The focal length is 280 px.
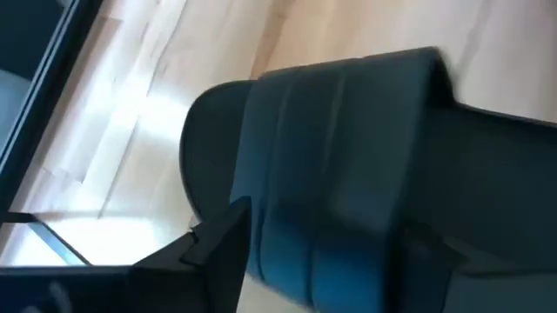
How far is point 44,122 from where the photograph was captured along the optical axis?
324 mm

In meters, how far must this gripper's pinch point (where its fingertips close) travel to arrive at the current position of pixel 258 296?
0.10

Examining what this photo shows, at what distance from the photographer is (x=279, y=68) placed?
21.8 cm

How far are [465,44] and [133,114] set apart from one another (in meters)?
0.28

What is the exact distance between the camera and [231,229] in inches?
2.97

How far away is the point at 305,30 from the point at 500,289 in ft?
0.69

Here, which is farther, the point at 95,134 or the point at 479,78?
the point at 95,134

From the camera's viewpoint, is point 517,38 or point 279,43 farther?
point 279,43

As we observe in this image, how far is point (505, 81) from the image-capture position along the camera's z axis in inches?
6.09

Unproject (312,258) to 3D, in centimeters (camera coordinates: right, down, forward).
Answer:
(1.0, 3.3, 9.4)

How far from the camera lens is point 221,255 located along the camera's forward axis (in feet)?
0.22

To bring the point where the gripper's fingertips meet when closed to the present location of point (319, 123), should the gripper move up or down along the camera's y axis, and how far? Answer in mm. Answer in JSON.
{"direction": "up", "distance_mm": 32}

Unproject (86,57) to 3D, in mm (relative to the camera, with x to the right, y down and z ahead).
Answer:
(-231, -121, 332)

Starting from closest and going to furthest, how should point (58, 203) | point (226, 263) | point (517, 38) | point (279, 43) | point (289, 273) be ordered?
point (226, 263) → point (289, 273) → point (517, 38) → point (279, 43) → point (58, 203)

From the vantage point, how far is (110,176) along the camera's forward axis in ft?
0.87

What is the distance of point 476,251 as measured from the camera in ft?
0.21

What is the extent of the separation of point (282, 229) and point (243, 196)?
19 mm

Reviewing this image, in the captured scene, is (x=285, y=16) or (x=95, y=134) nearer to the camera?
(x=285, y=16)

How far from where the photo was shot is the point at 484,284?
0.05 meters

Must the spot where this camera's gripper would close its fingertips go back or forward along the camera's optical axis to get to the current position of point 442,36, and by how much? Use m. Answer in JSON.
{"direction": "forward", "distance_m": 0.065}

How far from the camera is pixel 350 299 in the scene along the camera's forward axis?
8.6 cm

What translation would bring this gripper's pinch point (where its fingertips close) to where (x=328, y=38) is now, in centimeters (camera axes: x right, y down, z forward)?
(2.5, -10.8, 9.7)

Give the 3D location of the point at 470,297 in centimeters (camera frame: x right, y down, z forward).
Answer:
(3.5, 2.6, 5.2)

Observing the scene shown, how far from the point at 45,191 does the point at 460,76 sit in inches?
15.42

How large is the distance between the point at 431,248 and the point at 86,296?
0.07 metres

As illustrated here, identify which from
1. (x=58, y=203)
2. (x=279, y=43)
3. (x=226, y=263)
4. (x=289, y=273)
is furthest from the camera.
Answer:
(x=58, y=203)

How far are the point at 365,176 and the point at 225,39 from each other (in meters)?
0.21
